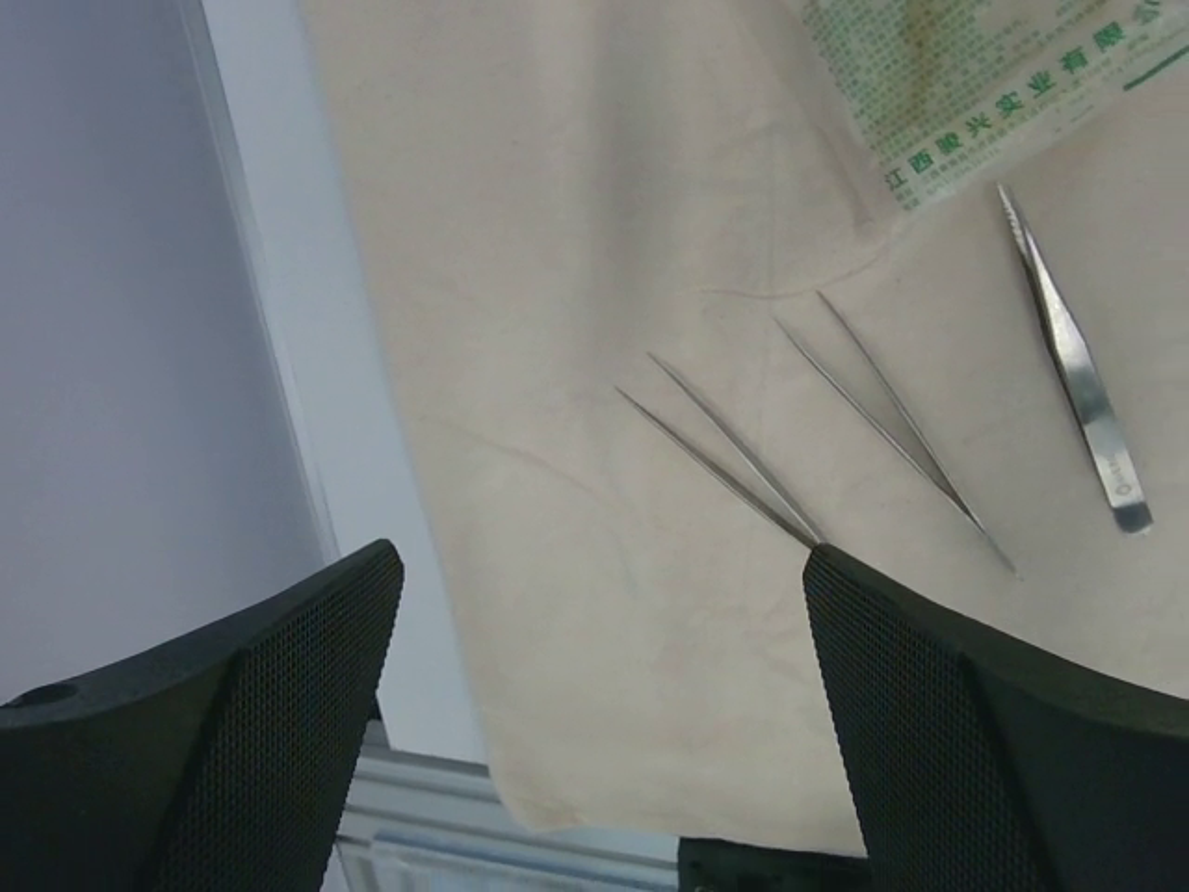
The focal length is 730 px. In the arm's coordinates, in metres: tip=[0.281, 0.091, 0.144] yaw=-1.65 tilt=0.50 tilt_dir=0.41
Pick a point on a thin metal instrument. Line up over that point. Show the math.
Thin metal instrument: at (1067, 344)
Where the gripper would land: (693, 367)
Gap right in the picture ≈ 0.118 m
Gap up in the picture ≈ 0.017 m
Picture right, in the arm's axes = (cos(yaw), sin(yaw)) = (cos(-1.65), sin(-1.65)) = (-0.079, -0.997)
Picture up, in the arm's axes = (-sin(yaw), cos(yaw)) = (0.997, -0.079)
Move = gap right · picture right + gap up · picture up = 0.118 · (-0.079, -0.997) + 0.017 · (0.997, -0.079) = (0.008, -0.119) m
Goal = tip + move = (0.281, 0.091) + (0.008, -0.119) = (0.289, -0.028) m
Distance to move = √(0.008² + (-0.119)²) = 0.119 m
Lined up before the move (within 0.02 m)? 0.119 ≥ 0.02, so no
